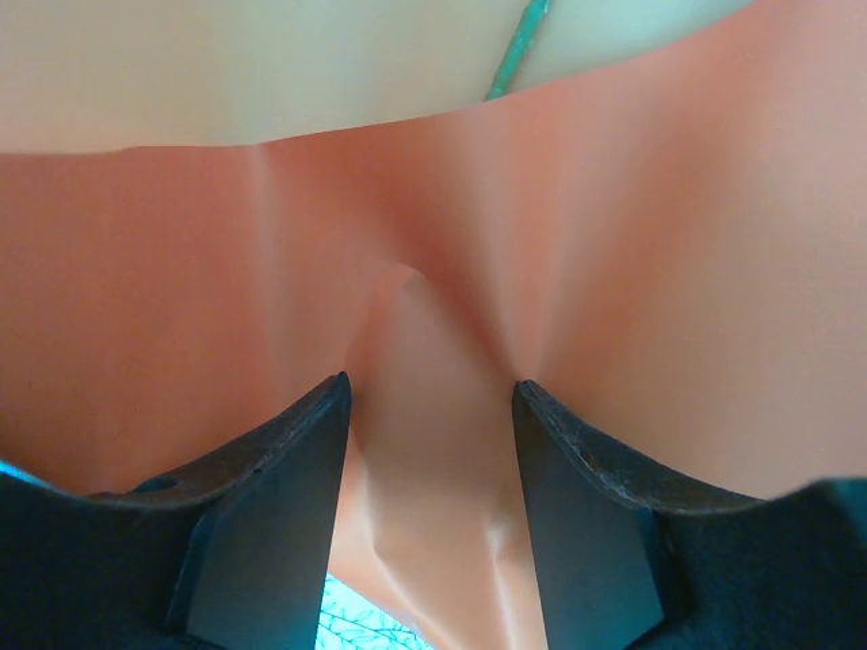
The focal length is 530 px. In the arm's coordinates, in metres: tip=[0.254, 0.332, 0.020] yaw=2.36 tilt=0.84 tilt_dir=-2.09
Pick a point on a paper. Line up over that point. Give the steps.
Paper: pixel (633, 236)
Going straight down, the gripper lands at: (430, 391)
Gap right in the picture ≈ 0.054 m
Gap up in the picture ≈ 0.042 m
Picture right, in the arm's axes = (cos(yaw), sin(yaw)) = (cos(2.36), sin(2.36)) = (-0.710, 0.704)
Picture up, in the arm's axes = (-sin(yaw), cos(yaw)) = (-0.704, -0.710)
Move = gap right · picture right + gap up · picture up = 0.054 · (-0.710, 0.704) + 0.042 · (-0.704, -0.710) = (-0.068, 0.008) m
Goal = tip + move = (0.254, 0.332) + (-0.068, 0.008) = (0.186, 0.340) m
Distance to move = √((-0.068)² + 0.008²) = 0.068 m
Lined up already (within 0.02 m)? 0.068 ≥ 0.02, so no
